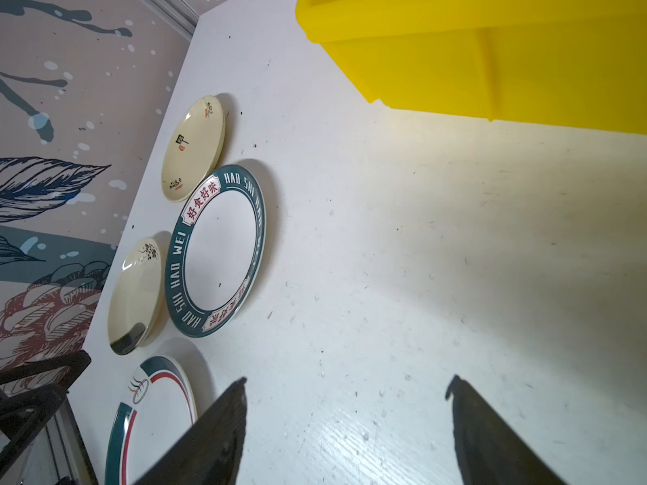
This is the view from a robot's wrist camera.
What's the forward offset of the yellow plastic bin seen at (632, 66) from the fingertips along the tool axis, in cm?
About 6.1 centimeters along the axis.
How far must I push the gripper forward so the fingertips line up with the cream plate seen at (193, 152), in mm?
357 millimeters ahead.
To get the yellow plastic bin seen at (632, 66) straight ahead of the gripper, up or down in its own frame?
Move up.
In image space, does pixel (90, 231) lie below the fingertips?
No.
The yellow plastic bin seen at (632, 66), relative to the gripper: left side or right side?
Going by the photo, right.
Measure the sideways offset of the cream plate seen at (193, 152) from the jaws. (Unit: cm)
Close to 23.7 centimeters left.
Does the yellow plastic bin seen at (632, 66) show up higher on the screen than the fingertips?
Yes.
